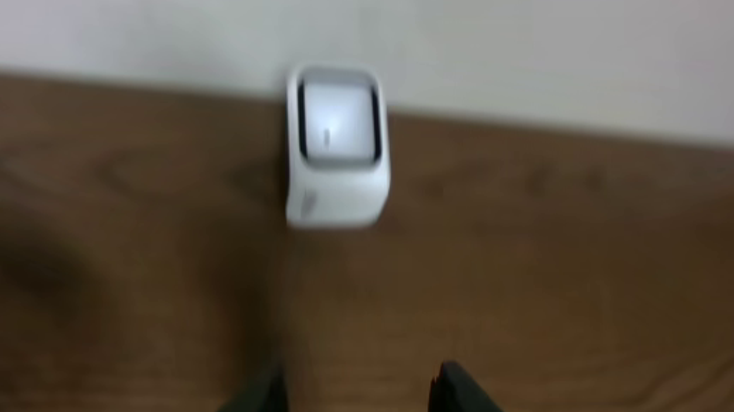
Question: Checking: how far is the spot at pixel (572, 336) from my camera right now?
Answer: Roughly 44.1 cm.

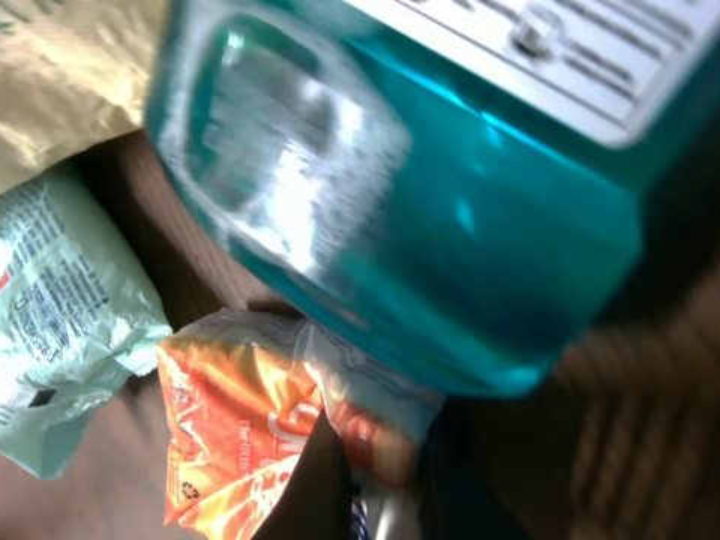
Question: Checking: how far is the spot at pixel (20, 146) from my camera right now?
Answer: Roughly 11.4 cm.

